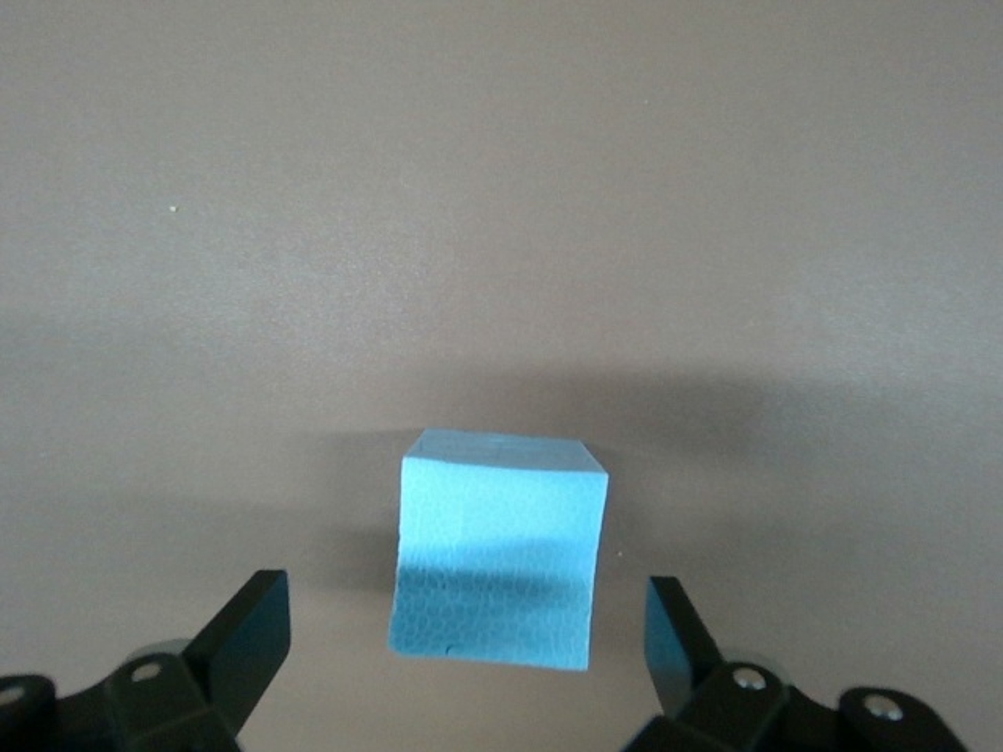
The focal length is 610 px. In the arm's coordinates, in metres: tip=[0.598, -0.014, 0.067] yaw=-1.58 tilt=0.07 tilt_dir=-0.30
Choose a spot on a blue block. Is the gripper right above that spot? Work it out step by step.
Blue block: at (499, 549)
Going straight down, the gripper lands at: (468, 612)
Error right in the image ≈ 0.008 m
Error up in the image ≈ 0.018 m
Image right, in the arm's axes = (cos(yaw), sin(yaw)) = (cos(-1.58), sin(-1.58)) = (-0.009, -1.000)
Image up, in the arm's axes = (-sin(yaw), cos(yaw)) = (1.000, -0.009)
Move = error right × image right + error up × image up = 0.008 × (-0.009, -1.000) + 0.018 × (1.000, -0.009) = (0.018, -0.008) m
Goal = tip + move = (0.598, -0.014) + (0.018, -0.008) = (0.616, -0.022) m
Distance to move = √(0.018² + (-0.008)²) = 0.01970 m
Lined up (within 0.02 m)? 0.01970 < 0.02, so yes
